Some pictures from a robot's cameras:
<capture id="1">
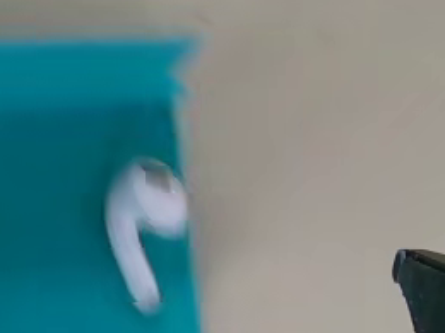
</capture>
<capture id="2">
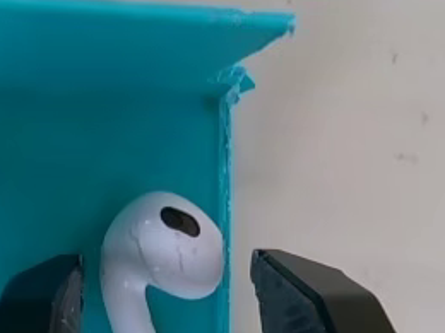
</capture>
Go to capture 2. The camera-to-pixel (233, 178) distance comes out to 11 centimetres.
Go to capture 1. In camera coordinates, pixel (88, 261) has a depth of 15 centimetres.
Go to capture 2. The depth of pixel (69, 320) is 8 centimetres.
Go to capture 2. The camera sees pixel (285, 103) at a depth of 12 centimetres.
